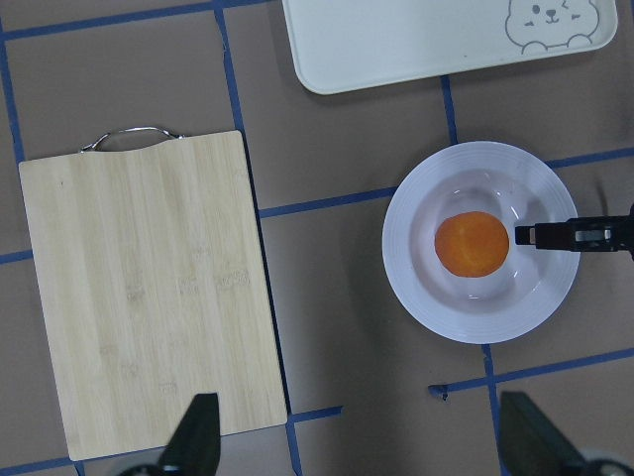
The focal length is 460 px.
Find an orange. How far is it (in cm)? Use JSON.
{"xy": [472, 244], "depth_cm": 46.4}
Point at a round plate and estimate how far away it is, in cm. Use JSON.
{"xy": [416, 287], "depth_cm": 50.8}
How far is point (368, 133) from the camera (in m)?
0.527
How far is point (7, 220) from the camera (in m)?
0.504
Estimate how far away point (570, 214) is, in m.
0.513
